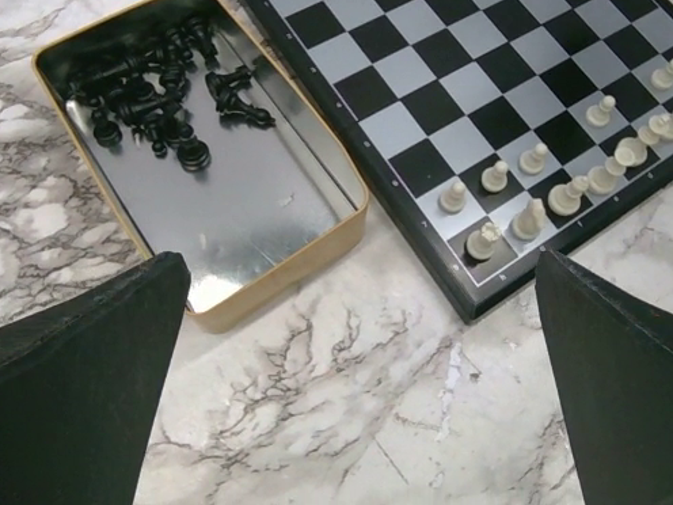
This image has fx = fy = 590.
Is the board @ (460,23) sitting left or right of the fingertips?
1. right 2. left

1. right

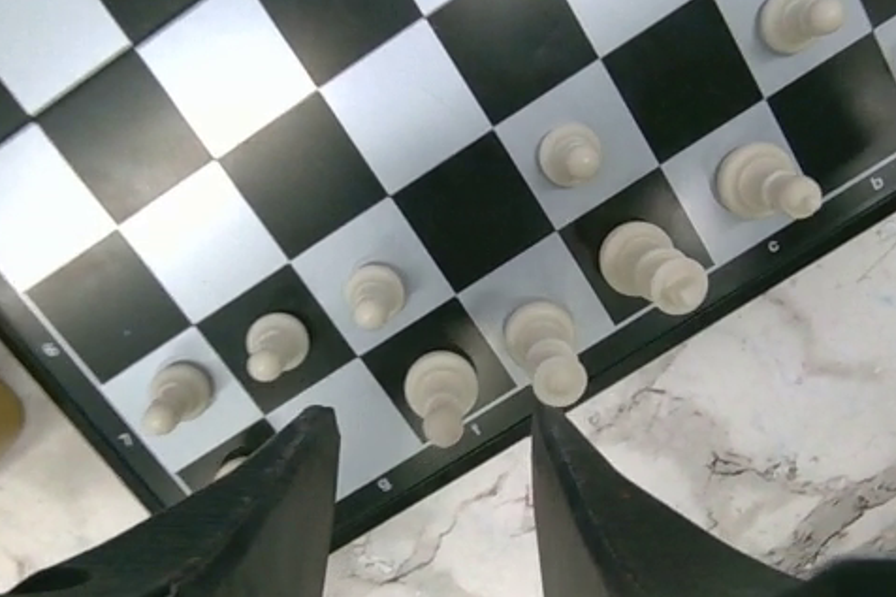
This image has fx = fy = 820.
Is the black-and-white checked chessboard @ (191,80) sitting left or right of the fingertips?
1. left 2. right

1. left

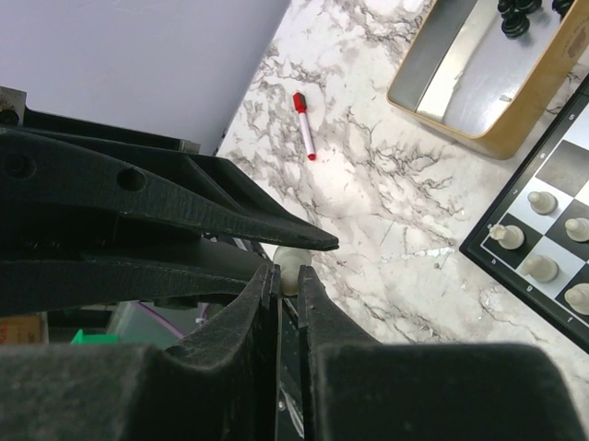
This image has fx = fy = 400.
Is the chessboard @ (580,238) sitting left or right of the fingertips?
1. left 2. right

2. right

